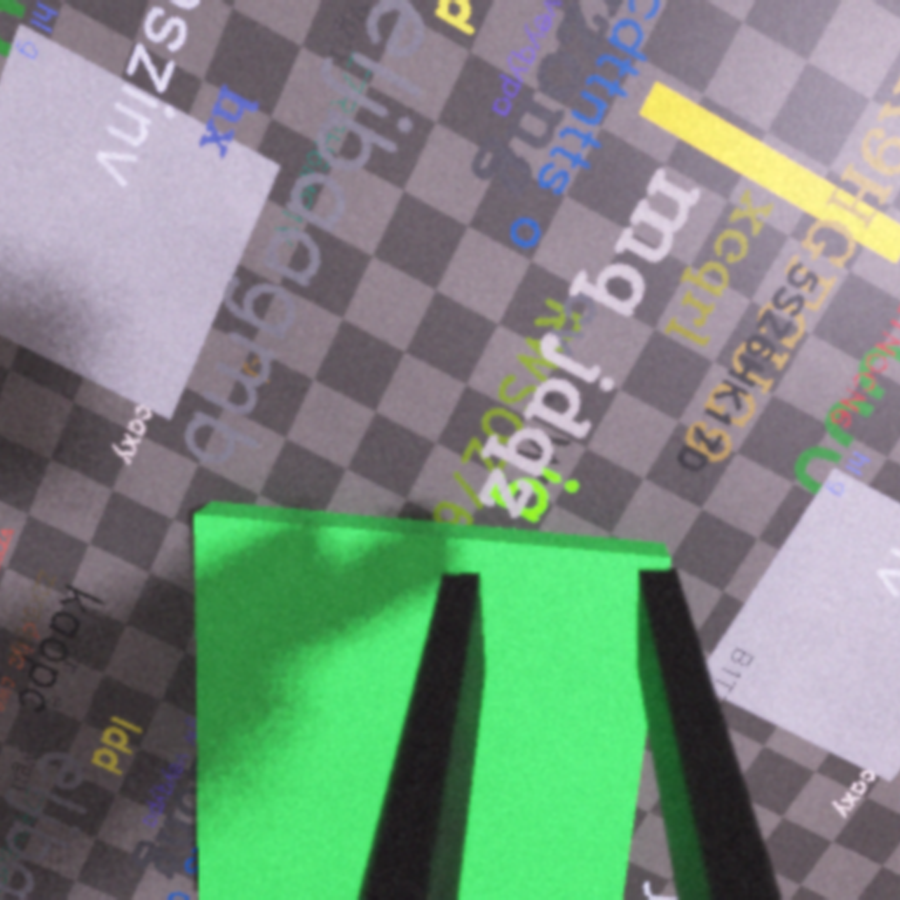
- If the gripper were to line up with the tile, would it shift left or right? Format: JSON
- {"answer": "left"}
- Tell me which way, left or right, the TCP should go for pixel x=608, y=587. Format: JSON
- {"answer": "right"}
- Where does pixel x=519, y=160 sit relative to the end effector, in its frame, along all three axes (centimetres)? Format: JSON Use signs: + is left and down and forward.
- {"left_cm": 0.7, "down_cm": -5.4, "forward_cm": 7.4}
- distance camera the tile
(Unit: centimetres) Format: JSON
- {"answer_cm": 17.3}
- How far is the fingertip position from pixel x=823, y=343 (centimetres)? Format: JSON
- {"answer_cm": 9.1}
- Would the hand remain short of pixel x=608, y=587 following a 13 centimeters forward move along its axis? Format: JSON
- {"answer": false}
